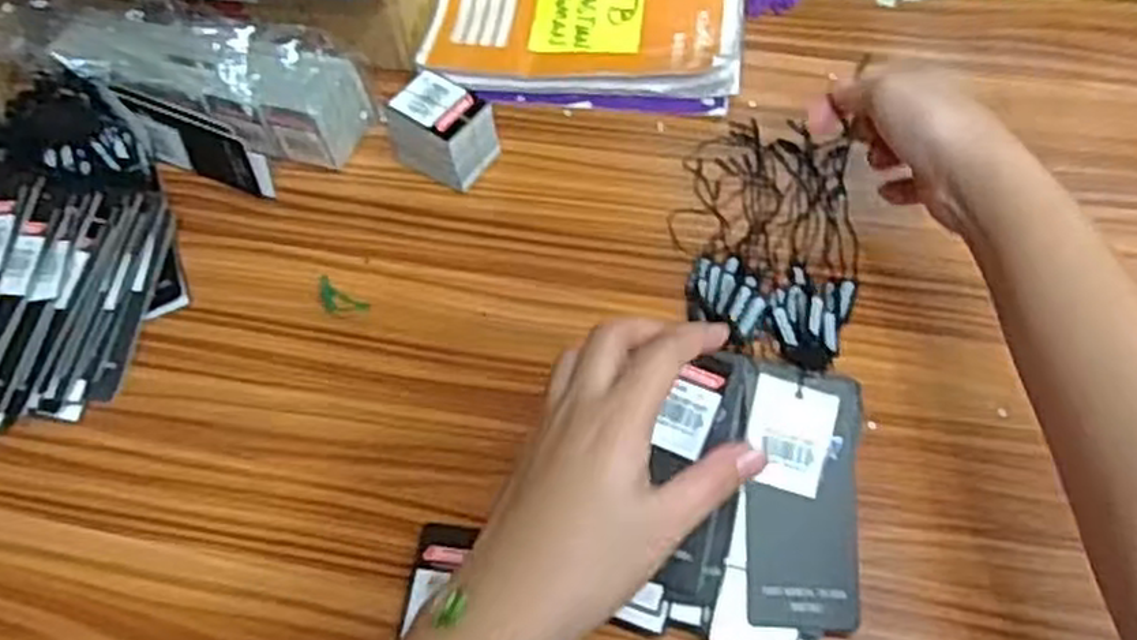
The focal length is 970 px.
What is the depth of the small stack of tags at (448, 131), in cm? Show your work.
Opposite edges: (392, 96), (492, 165)
Actual size ≈ 7.3 cm
Apparent size = √((492 − 392)² + (165 − 96)²) = 121 px
Depth = focal length × actual size ÷ apparent size = 970 × 7.3 ÷ 121 = 58.5 cm
